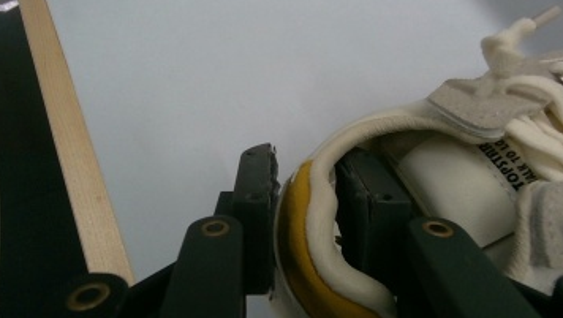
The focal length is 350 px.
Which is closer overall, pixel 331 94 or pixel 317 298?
pixel 317 298

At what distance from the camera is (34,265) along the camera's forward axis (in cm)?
20.1

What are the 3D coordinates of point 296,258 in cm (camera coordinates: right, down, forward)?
(0.3, 2.3, 8.0)

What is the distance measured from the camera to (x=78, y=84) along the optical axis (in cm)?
16.5

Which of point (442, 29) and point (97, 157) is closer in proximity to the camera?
point (97, 157)

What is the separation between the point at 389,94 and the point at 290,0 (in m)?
0.07

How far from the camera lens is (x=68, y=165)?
162 mm

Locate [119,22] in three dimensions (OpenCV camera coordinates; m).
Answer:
(-0.085, -0.072, 0.177)

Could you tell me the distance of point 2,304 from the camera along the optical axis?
19.6 cm

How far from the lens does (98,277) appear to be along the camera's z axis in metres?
0.06

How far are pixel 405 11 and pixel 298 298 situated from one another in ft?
0.52

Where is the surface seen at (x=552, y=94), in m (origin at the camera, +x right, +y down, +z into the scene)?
(0.073, -0.018, 0.093)

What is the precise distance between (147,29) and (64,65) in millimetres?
52

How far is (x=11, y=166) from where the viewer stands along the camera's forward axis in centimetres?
22.4

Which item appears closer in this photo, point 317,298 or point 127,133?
point 317,298

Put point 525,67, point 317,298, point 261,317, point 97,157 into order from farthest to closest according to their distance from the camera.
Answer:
point 97,157 → point 261,317 → point 525,67 → point 317,298

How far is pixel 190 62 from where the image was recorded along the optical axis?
0.17 metres

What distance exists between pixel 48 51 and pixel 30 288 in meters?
0.14

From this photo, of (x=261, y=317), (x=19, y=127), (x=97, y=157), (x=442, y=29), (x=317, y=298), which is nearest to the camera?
(x=317, y=298)

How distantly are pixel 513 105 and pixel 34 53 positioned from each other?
8.98 inches

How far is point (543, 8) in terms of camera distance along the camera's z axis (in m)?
0.18

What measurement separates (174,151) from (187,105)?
23 millimetres

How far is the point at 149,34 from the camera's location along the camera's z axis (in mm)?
175
